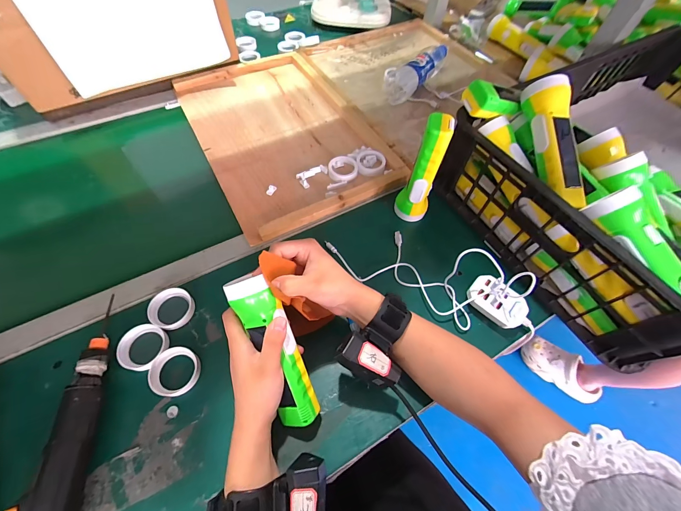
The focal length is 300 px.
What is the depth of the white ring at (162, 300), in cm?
39.6
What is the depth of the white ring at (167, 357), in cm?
35.4
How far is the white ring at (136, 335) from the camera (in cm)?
36.6
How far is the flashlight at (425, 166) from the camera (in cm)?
43.0
